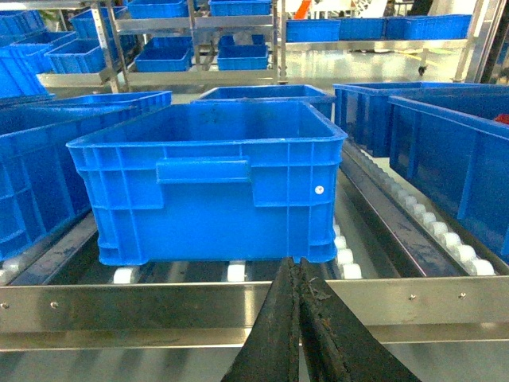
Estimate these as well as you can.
In camera-relative terms, what left/right, up/down and forward/back movement carries the crate at pixel (239,174) to the position of the handle at pixel (200,169)?
[a] right by 0.042 meters, up by 0.006 meters and back by 0.001 meters
[b] left by 0.042 meters, up by 0.006 meters and back by 0.001 meters
=> [b]
For grasp planning: is the width of the handle less than 0.01 meters?
[a] Yes
[b] No
=> [b]
